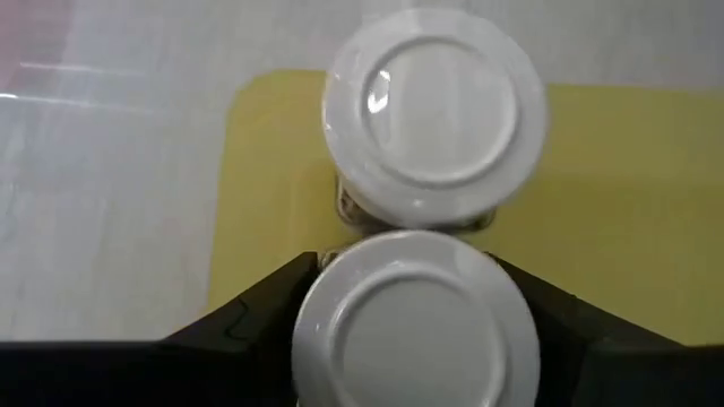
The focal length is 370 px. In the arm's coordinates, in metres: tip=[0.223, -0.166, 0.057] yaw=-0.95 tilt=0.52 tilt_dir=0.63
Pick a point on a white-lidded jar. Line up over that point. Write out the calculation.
White-lidded jar: pixel (413, 332)
Spot straight below the gripper: (398, 270)
Error right in the picture ~ -0.001 m
Error up in the picture ~ -0.012 m
Picture right, in the arm's axes = (cos(yaw), sin(yaw)) = (cos(-0.95), sin(-0.95)) = (0.582, -0.813)
Picture up, in the arm's axes = (-sin(yaw), cos(yaw)) = (0.813, 0.582)
Move = error right * picture right + error up * picture up = -0.001 * (0.582, -0.813) + (-0.012) * (0.813, 0.582) = (-0.010, -0.006) m
Target = tip + move = (0.223, -0.166) + (-0.010, -0.006) = (0.213, -0.172) m
Length of the move = sqrt((-0.010)**2 + (-0.006)**2) = 0.012 m
Lined up to begin with (within 0.02 m)? 0.012 < 0.02, so yes
